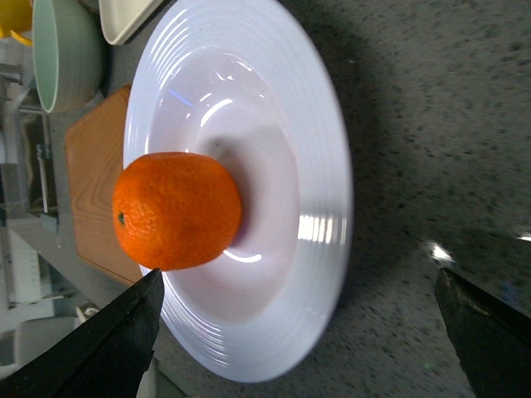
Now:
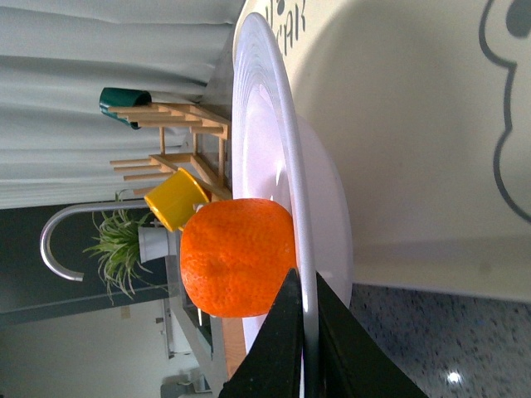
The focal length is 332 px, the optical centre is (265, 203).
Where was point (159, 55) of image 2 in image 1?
out of view
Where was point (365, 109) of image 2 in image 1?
out of view
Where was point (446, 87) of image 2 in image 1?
out of view
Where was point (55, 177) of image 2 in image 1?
out of view
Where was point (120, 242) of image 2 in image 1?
out of view
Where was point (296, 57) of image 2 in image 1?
out of view
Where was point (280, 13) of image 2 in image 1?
out of view
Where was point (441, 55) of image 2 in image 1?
out of view
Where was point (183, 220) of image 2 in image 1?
[22, 23]
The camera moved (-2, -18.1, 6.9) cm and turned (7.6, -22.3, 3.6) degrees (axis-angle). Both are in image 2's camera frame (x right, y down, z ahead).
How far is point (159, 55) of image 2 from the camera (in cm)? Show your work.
Same point in image 1: out of view, so can't triangulate
Depth ≈ 45.0 cm
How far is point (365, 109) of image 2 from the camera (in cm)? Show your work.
Same point in image 1: out of view, so can't triangulate
Depth ≈ 17.5 cm
